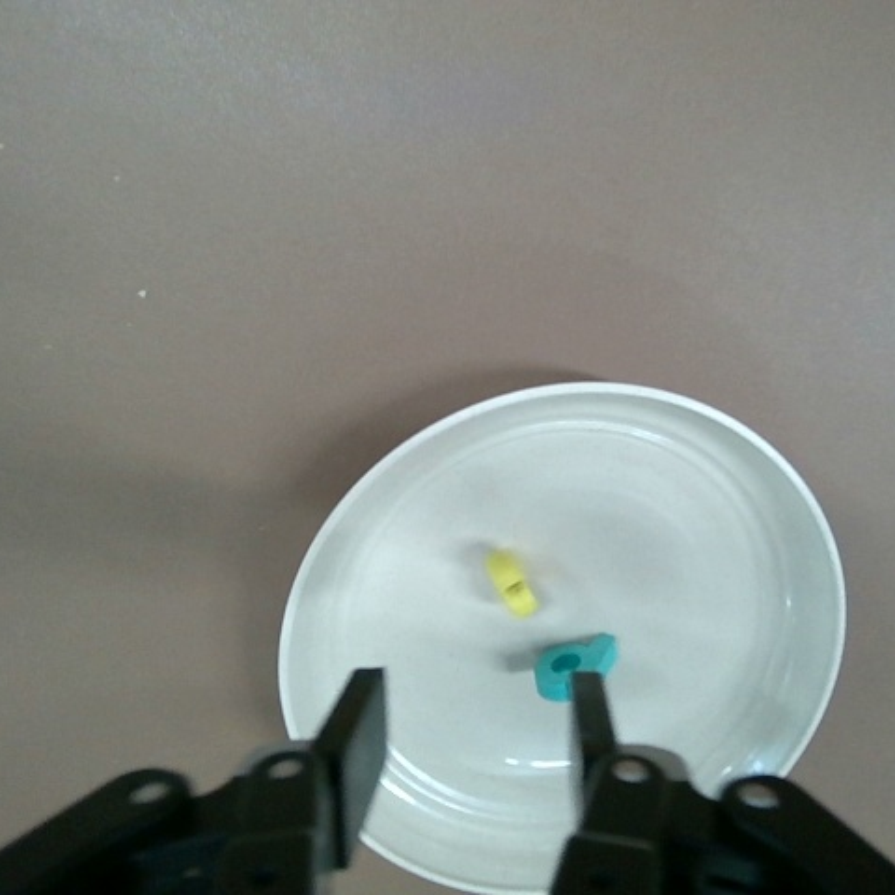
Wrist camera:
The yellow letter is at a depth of 25.6 centimetres.
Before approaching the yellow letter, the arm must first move 0.6 centimetres right and 0.3 centimetres up.
